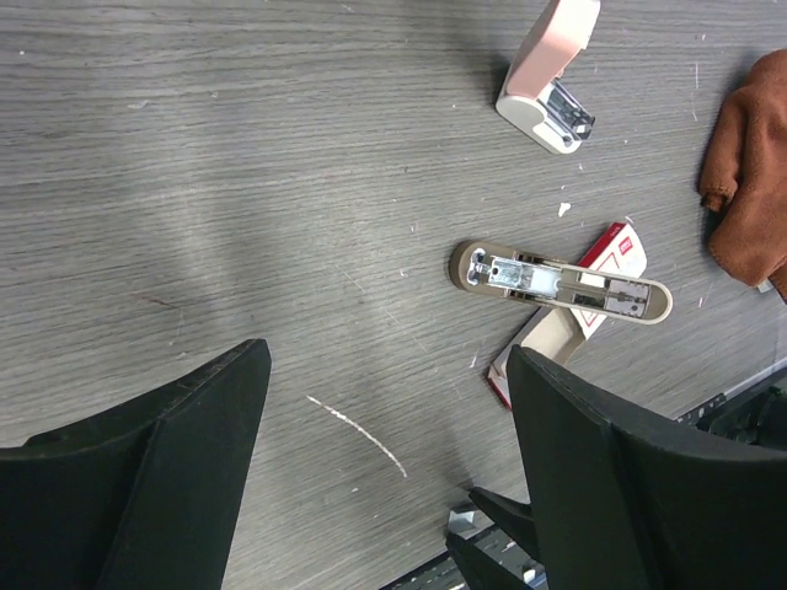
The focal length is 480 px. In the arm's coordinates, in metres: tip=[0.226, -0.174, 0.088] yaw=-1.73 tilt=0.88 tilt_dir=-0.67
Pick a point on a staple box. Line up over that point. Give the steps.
Staple box: pixel (611, 252)
Where the gripper would land: (299, 312)
Offset right in the image ≈ 0.196 m
Offset up in the image ≈ 0.024 m
Image right, in the arm's axes = (cos(yaw), sin(yaw)) = (cos(-1.73), sin(-1.73)) = (-0.159, -0.987)
Image up, in the arm's axes = (-sin(yaw), cos(yaw)) = (0.987, -0.159)
Move = offset right × image right + offset up × image up = 0.196 × (-0.159, -0.987) + 0.024 × (0.987, -0.159) = (-0.007, -0.197) m
New position = tip + move = (0.226, -0.174) + (-0.007, -0.197) = (0.219, -0.371) m
Distance to move = √((-0.007)² + (-0.197)²) = 0.197 m
Lined up before moving (within 0.02 m)? 0.197 ≥ 0.02, so no
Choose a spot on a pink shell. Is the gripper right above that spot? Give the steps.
Pink shell: pixel (550, 68)
Where the gripper would land: (299, 312)
Offset right in the image ≈ 0.089 m
Offset up in the image ≈ 0.104 m
Image right, in the arm's axes = (cos(yaw), sin(yaw)) = (cos(-1.73), sin(-1.73)) = (-0.159, -0.987)
Image up, in the arm's axes = (-sin(yaw), cos(yaw)) = (0.987, -0.159)
Move = offset right × image right + offset up × image up = 0.089 × (-0.159, -0.987) + 0.104 × (0.987, -0.159) = (0.088, -0.104) m
New position = tip + move = (0.226, -0.174) + (0.088, -0.104) = (0.314, -0.278) m
Distance to move = √(0.088² + (-0.104)²) = 0.136 m
Lined up (within 0.02 m)? 0.136 ≥ 0.02, so no
